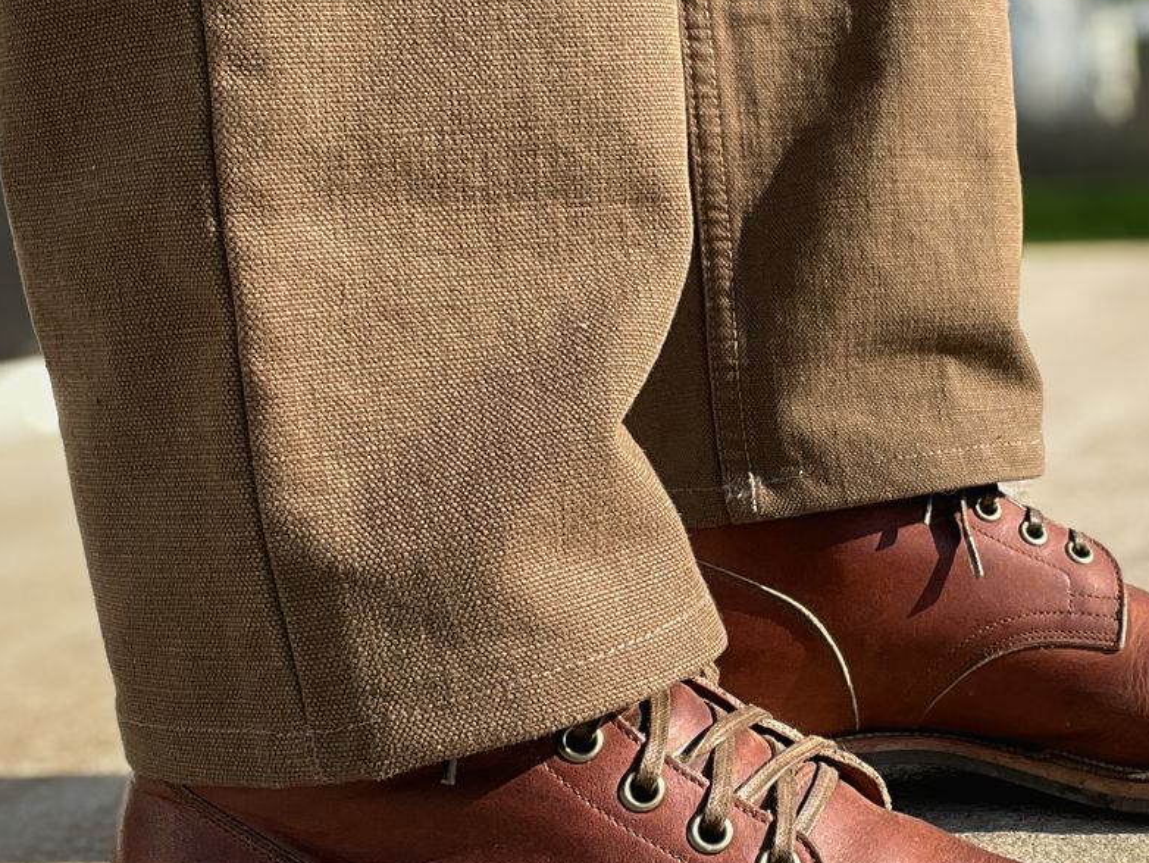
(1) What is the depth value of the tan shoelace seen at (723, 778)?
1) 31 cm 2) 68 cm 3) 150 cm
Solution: 2
